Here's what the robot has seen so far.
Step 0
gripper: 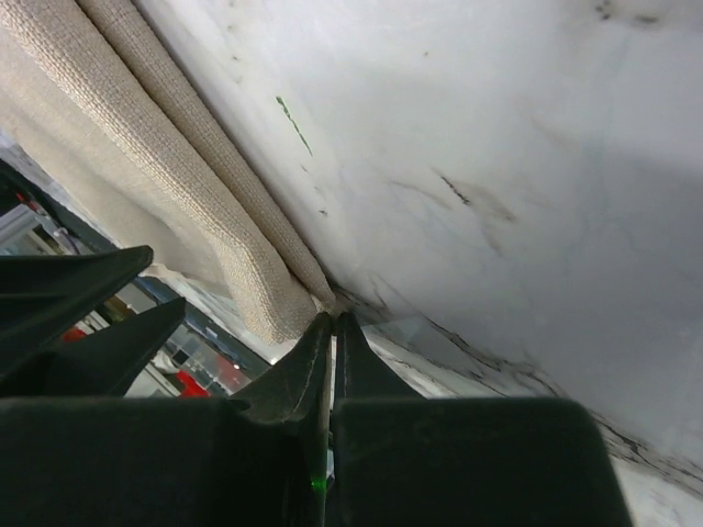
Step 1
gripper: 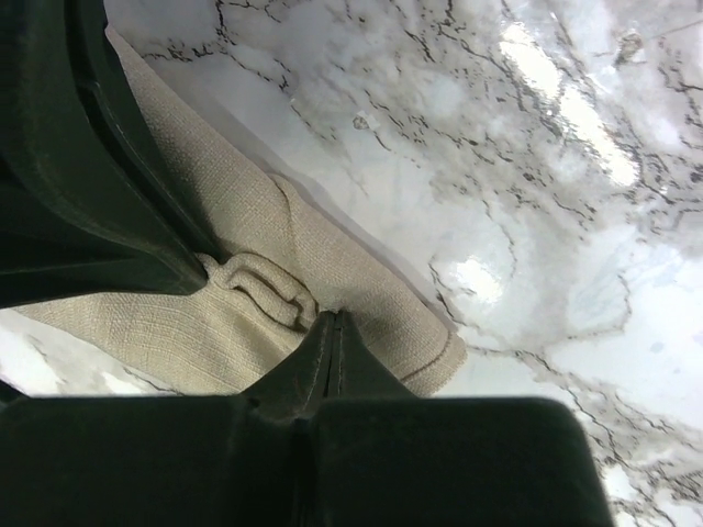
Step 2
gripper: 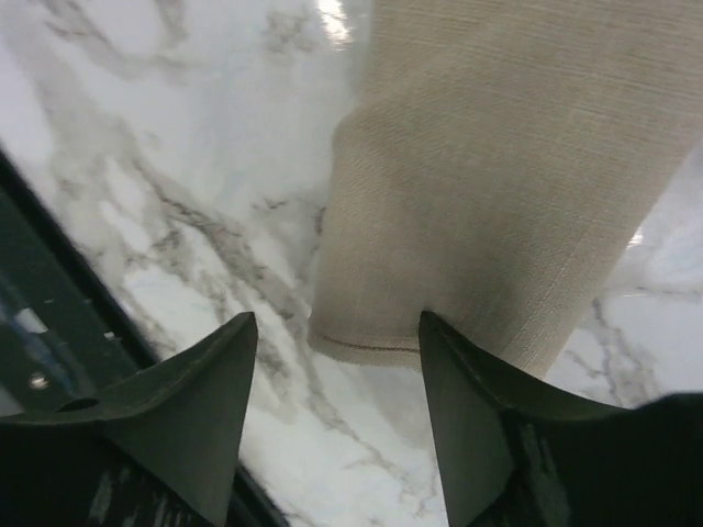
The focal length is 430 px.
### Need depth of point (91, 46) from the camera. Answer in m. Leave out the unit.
0.148

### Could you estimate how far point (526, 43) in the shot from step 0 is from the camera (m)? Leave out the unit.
0.049

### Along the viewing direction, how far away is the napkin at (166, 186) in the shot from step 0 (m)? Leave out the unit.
0.110

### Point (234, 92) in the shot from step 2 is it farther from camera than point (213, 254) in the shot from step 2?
no

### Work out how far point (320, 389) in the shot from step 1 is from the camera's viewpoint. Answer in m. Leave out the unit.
0.085

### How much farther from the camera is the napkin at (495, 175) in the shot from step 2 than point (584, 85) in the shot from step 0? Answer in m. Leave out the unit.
0.080

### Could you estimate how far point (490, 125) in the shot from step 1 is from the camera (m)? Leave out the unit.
0.120

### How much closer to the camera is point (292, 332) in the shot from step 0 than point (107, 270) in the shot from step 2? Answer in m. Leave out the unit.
0.056

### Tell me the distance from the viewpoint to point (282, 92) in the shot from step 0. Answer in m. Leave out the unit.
0.083

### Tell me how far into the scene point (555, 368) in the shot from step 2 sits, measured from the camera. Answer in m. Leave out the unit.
0.160

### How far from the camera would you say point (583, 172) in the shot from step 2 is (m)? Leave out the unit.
0.121

